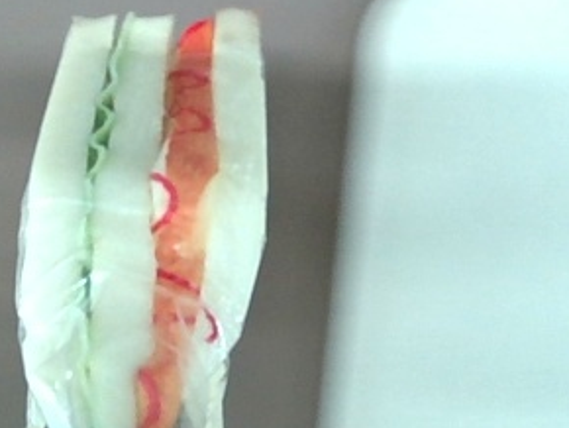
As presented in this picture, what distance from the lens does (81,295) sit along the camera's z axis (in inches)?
4.93

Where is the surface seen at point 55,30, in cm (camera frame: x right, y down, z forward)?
(-9.1, -7.3, 29.3)

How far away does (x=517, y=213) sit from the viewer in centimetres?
34.0

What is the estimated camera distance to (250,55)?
149mm

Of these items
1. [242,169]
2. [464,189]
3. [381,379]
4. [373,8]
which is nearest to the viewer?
[242,169]

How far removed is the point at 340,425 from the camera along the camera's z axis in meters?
0.363

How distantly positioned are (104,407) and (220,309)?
25 mm

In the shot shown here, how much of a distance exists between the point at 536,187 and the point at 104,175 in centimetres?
24.7

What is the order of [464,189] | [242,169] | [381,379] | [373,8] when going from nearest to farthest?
[242,169], [373,8], [464,189], [381,379]

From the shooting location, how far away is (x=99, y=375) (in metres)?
0.120

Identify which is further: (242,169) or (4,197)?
(4,197)

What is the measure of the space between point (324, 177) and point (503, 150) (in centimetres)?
7.5

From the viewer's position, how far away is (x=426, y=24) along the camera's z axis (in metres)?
0.309

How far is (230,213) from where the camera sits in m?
0.132

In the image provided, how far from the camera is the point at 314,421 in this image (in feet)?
1.196

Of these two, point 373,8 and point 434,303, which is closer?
point 373,8

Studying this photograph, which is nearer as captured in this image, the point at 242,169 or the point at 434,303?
the point at 242,169

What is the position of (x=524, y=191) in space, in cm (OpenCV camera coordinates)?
(10.0, -1.0, 33.7)

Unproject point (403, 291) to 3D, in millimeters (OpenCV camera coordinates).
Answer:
(51, 34, 346)

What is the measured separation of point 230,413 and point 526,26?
21.1 cm

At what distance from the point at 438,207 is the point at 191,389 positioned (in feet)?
0.750

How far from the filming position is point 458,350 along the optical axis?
35.8 centimetres

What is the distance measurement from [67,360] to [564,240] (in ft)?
0.897
